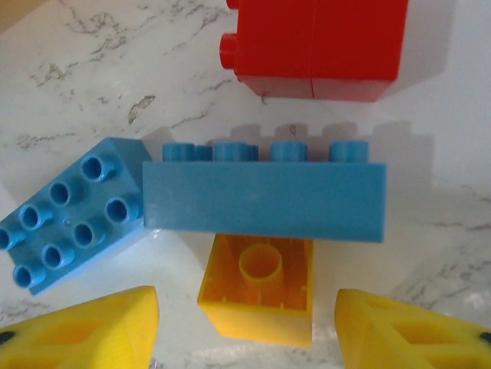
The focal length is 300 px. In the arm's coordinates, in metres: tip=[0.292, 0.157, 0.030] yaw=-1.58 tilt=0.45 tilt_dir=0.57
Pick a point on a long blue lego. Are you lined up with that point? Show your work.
Long blue lego: at (265, 202)
Where the gripper would land: (247, 303)
Gap right in the picture ~ 0.009 m
Gap up in the picture ~ 0.033 m
Picture right, in the arm's axes = (cos(yaw), sin(yaw)) = (cos(-1.58), sin(-1.58)) = (-0.009, -1.000)
Picture up, in the arm's axes = (-sin(yaw), cos(yaw)) = (1.000, -0.009)
Move = gap right * picture right + gap up * picture up = 0.009 * (-0.009, -1.000) + 0.033 * (1.000, -0.009) = (0.033, -0.009) m
Target = tip + move = (0.292, 0.157) + (0.033, -0.009) = (0.325, 0.148) m
Distance to move = sqrt(0.033**2 + (-0.009)**2) = 0.034 m
Lined up (within 0.02 m)? 0.034 >= 0.02, so no
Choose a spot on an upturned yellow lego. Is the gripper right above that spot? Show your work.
Upturned yellow lego: at (257, 288)
Where the gripper would land: (247, 303)
Gap right in the picture ~ 0.004 m
Gap up in the picture ~ 0.007 m
Picture right, in the arm's axes = (cos(yaw), sin(yaw)) = (cos(-1.58), sin(-1.58)) = (-0.009, -1.000)
Picture up, in the arm's axes = (-sin(yaw), cos(yaw)) = (1.000, -0.009)
Move = gap right * picture right + gap up * picture up = 0.004 * (-0.009, -1.000) + 0.007 * (1.000, -0.009) = (0.007, -0.004) m
Target = tip + move = (0.292, 0.157) + (0.007, -0.004) = (0.299, 0.153) m
Distance to move = sqrt(0.007**2 + (-0.004)**2) = 0.008 m
Lined up (within 0.02 m)? 0.008 < 0.02, so yes
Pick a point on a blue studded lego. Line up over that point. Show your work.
Blue studded lego: at (69, 223)
Where the gripper would land: (247, 303)
Gap right in the picture ~ -0.063 m
Gap up in the picture ~ 0.022 m
Picture right, in the arm's axes = (cos(yaw), sin(yaw)) = (cos(-1.58), sin(-1.58)) = (-0.009, -1.000)
Picture up, in the arm's axes = (-sin(yaw), cos(yaw)) = (1.000, -0.009)
Move = gap right * picture right + gap up * picture up = -0.063 * (-0.009, -1.000) + 0.022 * (1.000, -0.009) = (0.023, 0.063) m
Target = tip + move = (0.292, 0.157) + (0.023, 0.063) = (0.315, 0.220) m
Distance to move = sqrt(0.023**2 + 0.063**2) = 0.067 m
Already lined up (within 0.02 m)? 0.067 >= 0.02, so no
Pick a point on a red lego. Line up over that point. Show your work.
Red lego: at (317, 46)
Where the gripper would land: (247, 303)
Gap right in the picture ~ 0.021 m
Gap up in the picture ~ 0.069 m
Picture right, in the arm's axes = (cos(yaw), sin(yaw)) = (cos(-1.58), sin(-1.58)) = (-0.009, -1.000)
Picture up, in the arm's axes = (-sin(yaw), cos(yaw)) = (1.000, -0.009)
Move = gap right * picture right + gap up * picture up = 0.021 * (-0.009, -1.000) + 0.069 * (1.000, -0.009) = (0.069, -0.022) m
Target = tip + move = (0.292, 0.157) + (0.069, -0.022) = (0.361, 0.135) m
Distance to move = sqrt(0.069**2 + (-0.022)**2) = 0.072 m
Already lined up (within 0.02 m)? 0.072 >= 0.02, so no
